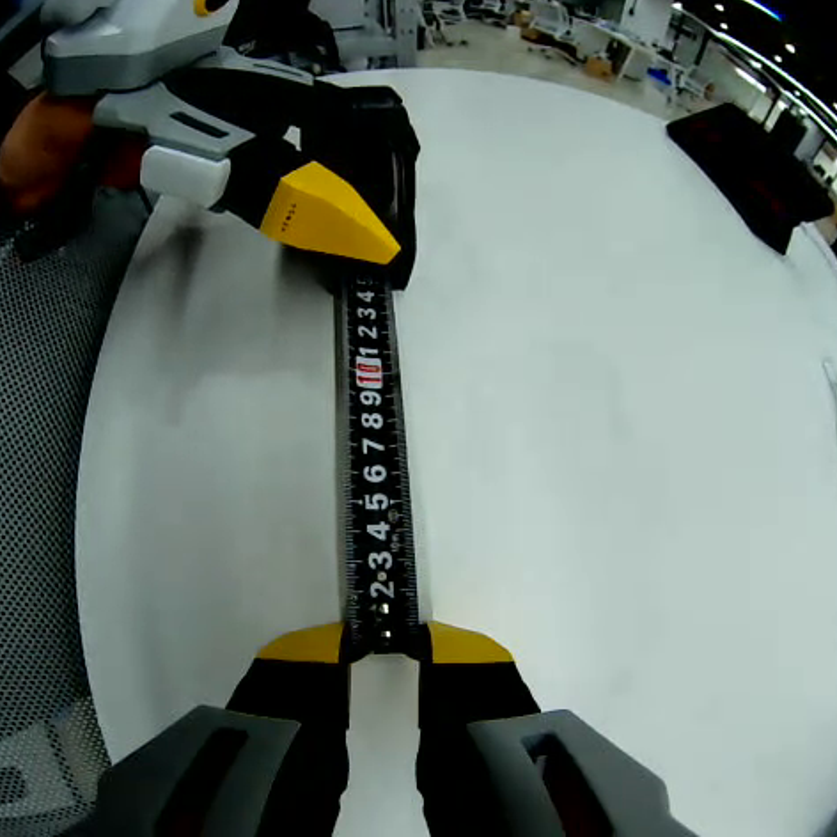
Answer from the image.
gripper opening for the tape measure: 2.1 cm
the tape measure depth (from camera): 10.8 cm
